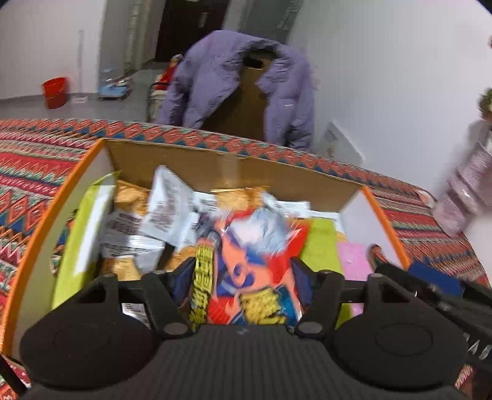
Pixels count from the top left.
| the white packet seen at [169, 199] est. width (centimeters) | 4 |
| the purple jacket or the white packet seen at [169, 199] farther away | purple jacket |
